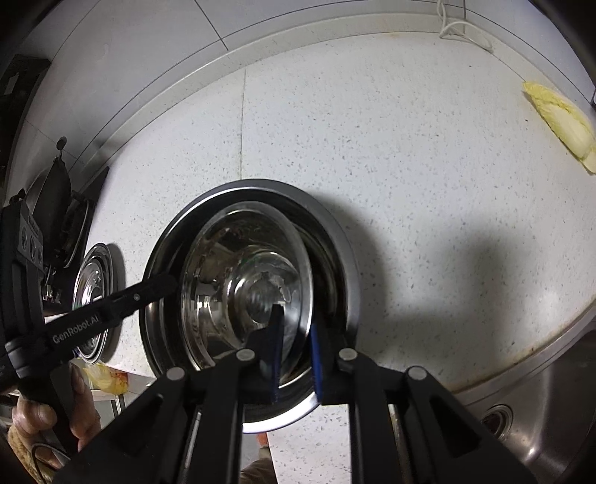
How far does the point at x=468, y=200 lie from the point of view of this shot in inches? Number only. 6.1
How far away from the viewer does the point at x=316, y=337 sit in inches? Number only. 3.5
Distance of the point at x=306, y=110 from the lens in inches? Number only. 9.6
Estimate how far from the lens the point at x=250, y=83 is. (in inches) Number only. 12.4
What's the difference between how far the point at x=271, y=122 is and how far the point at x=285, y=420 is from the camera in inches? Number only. 6.1
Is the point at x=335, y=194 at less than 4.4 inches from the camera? No
